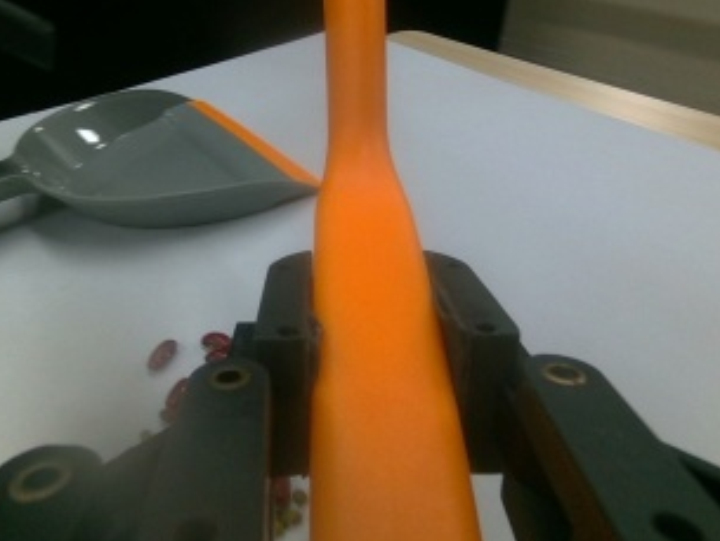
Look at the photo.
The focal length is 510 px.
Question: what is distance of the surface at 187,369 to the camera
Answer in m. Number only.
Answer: 0.204

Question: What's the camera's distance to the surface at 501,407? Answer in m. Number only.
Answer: 0.077

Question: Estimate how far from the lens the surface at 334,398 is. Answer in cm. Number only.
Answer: 7.5

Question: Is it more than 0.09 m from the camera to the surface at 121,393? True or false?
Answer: True

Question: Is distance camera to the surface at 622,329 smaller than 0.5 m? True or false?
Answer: True

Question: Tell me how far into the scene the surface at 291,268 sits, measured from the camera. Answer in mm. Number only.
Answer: 100

